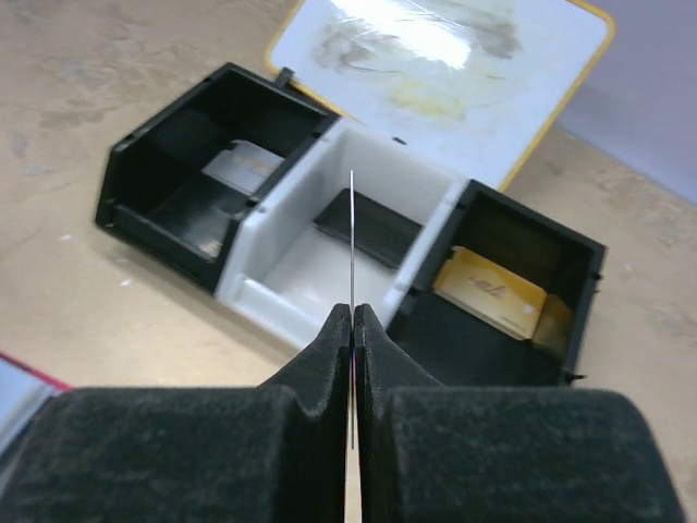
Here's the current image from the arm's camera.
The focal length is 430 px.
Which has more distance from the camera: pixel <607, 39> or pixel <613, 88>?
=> pixel <613, 88>
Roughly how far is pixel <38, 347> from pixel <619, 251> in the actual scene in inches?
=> 20.7
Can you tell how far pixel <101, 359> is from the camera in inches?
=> 12.3
